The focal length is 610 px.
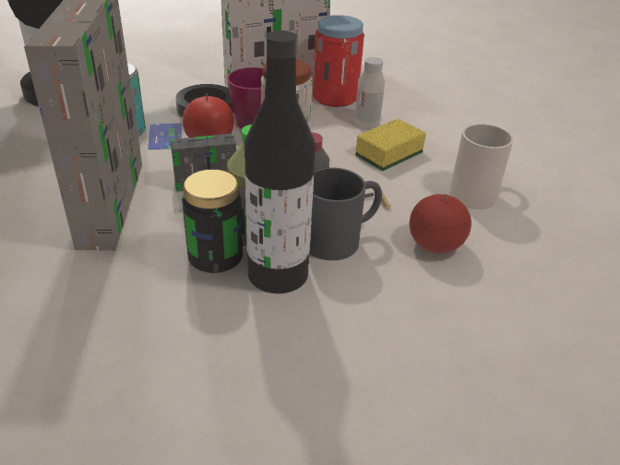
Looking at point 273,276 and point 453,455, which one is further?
point 273,276

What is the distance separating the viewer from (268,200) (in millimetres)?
655

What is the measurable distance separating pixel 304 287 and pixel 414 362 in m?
0.163

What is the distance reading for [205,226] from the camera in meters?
0.709

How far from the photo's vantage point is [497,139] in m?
0.889

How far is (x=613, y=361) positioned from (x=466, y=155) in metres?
0.325

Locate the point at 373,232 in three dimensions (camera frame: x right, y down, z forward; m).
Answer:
(0.086, -0.001, 0.842)

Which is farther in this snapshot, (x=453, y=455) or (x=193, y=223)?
(x=193, y=223)

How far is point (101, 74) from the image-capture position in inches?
28.28

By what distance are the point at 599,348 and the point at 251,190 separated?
0.423 m

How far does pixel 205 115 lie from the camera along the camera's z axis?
951 mm

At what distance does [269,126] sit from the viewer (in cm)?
61.6

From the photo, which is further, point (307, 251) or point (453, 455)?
point (307, 251)

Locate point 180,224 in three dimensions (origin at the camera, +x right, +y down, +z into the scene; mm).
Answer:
(-178, -11, 836)

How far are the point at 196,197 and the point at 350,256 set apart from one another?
0.221 m

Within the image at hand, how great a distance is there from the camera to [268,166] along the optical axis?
2.064ft

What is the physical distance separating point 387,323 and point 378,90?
0.468 m

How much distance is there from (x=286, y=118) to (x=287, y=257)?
0.170 meters

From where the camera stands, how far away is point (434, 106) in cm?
115.3

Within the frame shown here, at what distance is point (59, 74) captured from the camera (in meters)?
0.637

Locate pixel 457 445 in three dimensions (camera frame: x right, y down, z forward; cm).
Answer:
(13.9, 20.1, 58.6)
